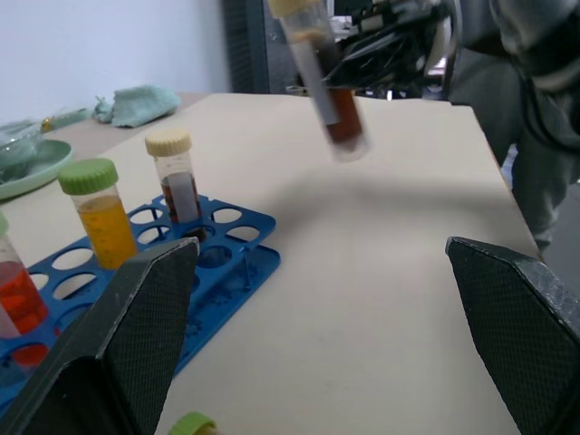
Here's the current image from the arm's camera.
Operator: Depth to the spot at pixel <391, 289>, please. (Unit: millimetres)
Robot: approx. 284 mm
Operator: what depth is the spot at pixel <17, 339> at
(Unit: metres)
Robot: approx. 0.204 m
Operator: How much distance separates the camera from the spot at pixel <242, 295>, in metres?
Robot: approx. 0.278 m
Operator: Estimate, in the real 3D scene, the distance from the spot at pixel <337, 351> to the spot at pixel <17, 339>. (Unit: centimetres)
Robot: approx. 19.3 cm
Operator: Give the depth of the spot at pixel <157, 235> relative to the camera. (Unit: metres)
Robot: approx. 0.302 m
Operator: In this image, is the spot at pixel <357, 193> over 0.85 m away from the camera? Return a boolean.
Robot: false
